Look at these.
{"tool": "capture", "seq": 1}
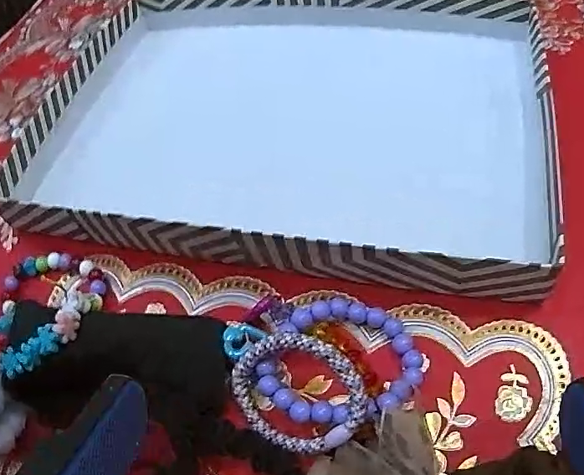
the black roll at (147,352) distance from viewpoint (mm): 220
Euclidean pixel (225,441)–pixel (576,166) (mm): 245
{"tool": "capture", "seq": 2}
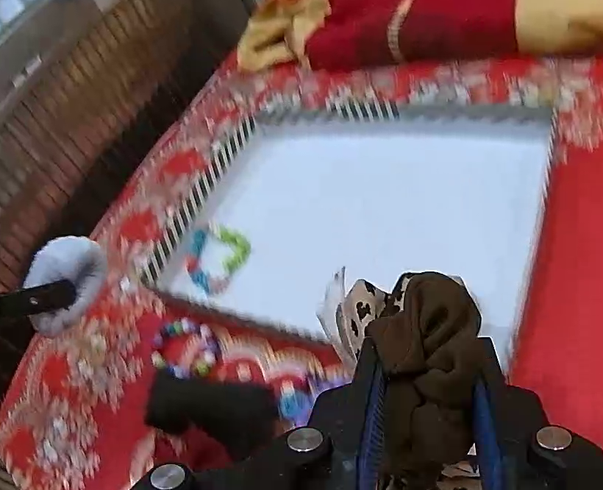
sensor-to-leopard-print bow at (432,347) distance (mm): 112
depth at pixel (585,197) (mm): 288
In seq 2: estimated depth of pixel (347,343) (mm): 150
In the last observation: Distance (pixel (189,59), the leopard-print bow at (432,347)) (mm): 841
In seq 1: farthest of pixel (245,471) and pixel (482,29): pixel (482,29)
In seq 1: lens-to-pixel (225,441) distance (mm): 206
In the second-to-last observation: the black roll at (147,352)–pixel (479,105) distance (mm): 245
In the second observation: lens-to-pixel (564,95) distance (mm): 357
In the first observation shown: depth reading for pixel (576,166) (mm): 271
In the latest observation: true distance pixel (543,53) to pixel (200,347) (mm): 450
